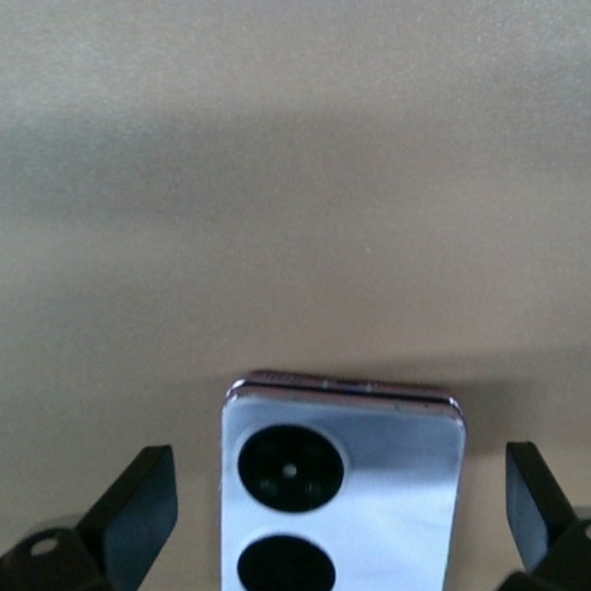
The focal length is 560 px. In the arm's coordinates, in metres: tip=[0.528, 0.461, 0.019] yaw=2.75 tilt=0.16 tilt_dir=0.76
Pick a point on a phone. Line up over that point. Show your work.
Phone: at (343, 468)
Spot straight below the gripper: (341, 450)
Offset right in the picture ≈ 0.000 m
Offset up in the picture ≈ -0.006 m
Picture right, in the arm's axes = (cos(yaw), sin(yaw)) = (cos(2.75), sin(2.75)) = (-0.924, 0.382)
Picture up, in the arm's axes = (-sin(yaw), cos(yaw)) = (-0.382, -0.924)
Move = offset right × picture right + offset up × picture up = 0.000 × (-0.924, 0.382) + (-0.006) × (-0.382, -0.924) = (0.002, 0.006) m
New position = tip + move = (0.528, 0.461) + (0.002, 0.006) = (0.530, 0.467) m
Length of the move = √(0.002² + 0.006²) = 0.006 m
Already lined up (within 0.02 m)? 0.006 < 0.02, so yes
